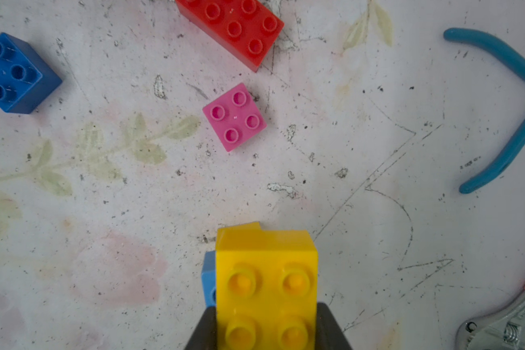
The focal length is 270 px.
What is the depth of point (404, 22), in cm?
20.4
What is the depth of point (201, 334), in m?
0.079
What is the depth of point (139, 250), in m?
0.200
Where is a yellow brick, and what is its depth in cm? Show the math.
Pixel: (266, 261)
Endpoints: (217, 318), (315, 318)
Span in the image = 315 - 217 = 98 px
Real span ~ 3.1 cm
Depth = focal length * real span / span in the image = 270 * 3.1 / 98 = 8.5 cm
